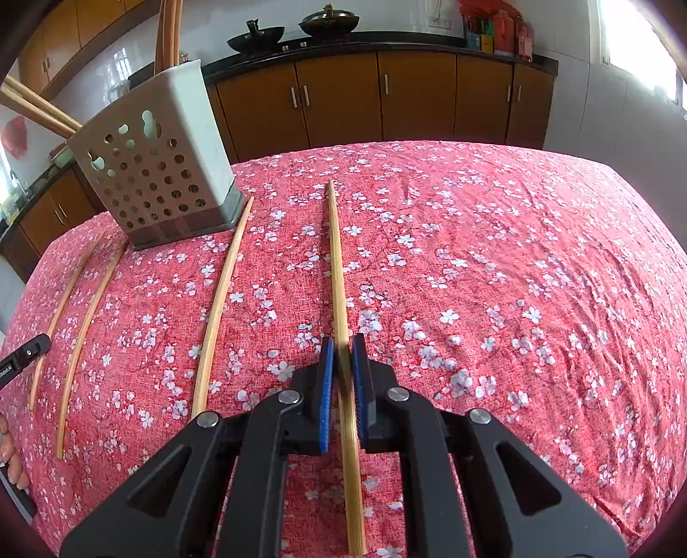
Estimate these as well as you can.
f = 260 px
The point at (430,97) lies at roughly 42 inches from the camera.
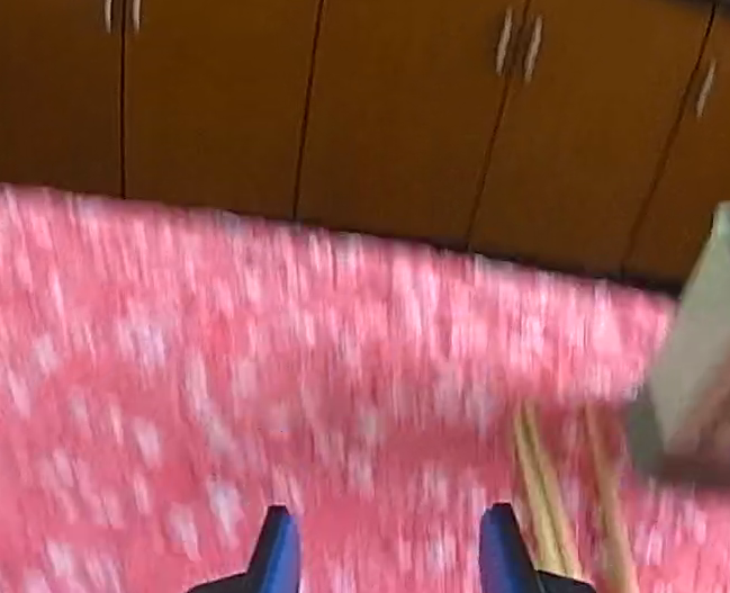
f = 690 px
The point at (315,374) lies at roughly 12 inches from the camera.
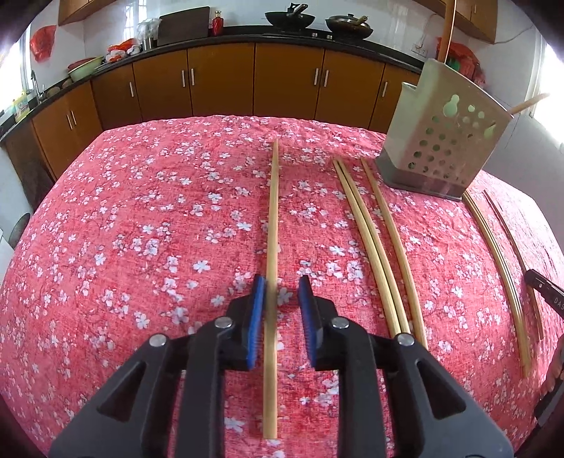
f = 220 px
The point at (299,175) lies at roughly 8 inches from the camera.
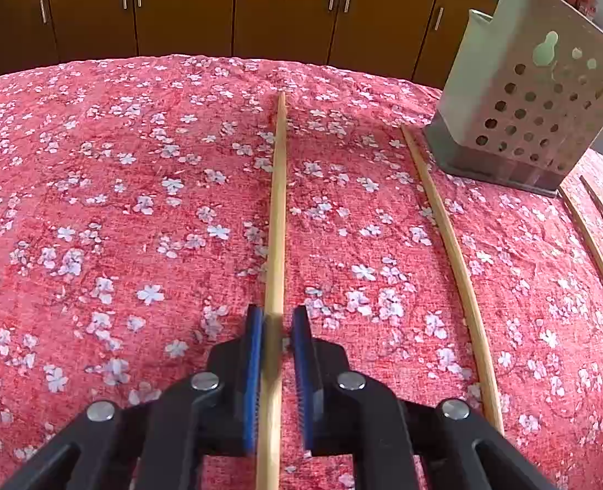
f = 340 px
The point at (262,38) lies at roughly 44 inches from the camera.
